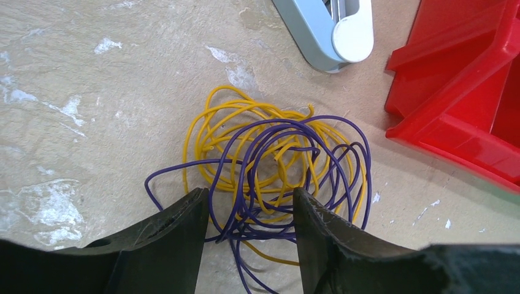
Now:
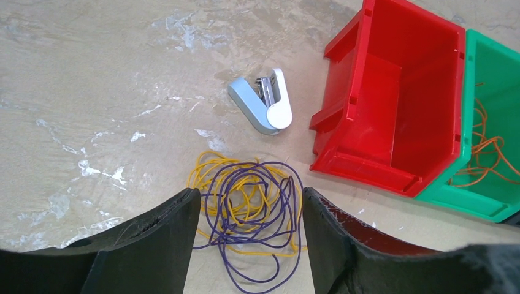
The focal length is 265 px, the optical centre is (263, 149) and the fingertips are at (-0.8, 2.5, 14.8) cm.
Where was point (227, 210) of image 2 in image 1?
[251, 187]
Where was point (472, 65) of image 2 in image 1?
out of view
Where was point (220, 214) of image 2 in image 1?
[240, 192]
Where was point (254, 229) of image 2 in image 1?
[286, 219]
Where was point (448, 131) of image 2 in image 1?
out of view
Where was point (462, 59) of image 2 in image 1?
out of view
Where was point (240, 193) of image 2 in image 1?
[272, 160]
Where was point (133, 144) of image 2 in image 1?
[99, 58]
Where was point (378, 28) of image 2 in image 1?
out of view
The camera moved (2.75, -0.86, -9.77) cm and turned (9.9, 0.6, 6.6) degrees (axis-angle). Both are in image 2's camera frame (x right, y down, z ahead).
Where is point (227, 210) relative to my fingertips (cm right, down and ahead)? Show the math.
In image 1: (251, 187)
Lens distortion: small
Without the rotation = (251, 187) rotated by (-9.9, -0.6, -6.6) degrees = (255, 237)
Parallax in x = 255 - 227 = 28 px
Pixels from centre = 255 - 263 = -8 px
Depth = (focal length * move right - pixels from centre * move ahead) / parallax = (265 * 2.75 - (-8) * (-9.77)) / 28 = (728.75 - 78.16) / 28 = 650.59 / 28 = 23.2 cm
Right of the camera = (x - centre x) * depth / focal length = (227 - 263) * 23.2 / 265 = -3.2 cm
Down from the camera = (y - centre y) * depth / focal length = (210 - 149) * 23.2 / 265 = 5.3 cm
From the fingertips = (right, down, depth) - fingertips = (-3.2, 5.3, 23.2) - (-0.8, 2.5, 14.8) = (-2.4, 2.8, 8.4) cm
Would the fingertips close on that exact spot? no
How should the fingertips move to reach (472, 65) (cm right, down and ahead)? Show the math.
In image 1: out of view, so can't triangulate
Estimated depth ≈ 26.1 cm
Right of the camera ≈ 20.9 cm
Down from the camera ≈ -8.4 cm
From the fingertips = (right, down, depth) - fingertips = (20.9, -8.4, 26.1) - (-0.8, 2.5, 14.8) = (21.7, -10.9, 11.3) cm
Would the fingertips close on that exact spot? no
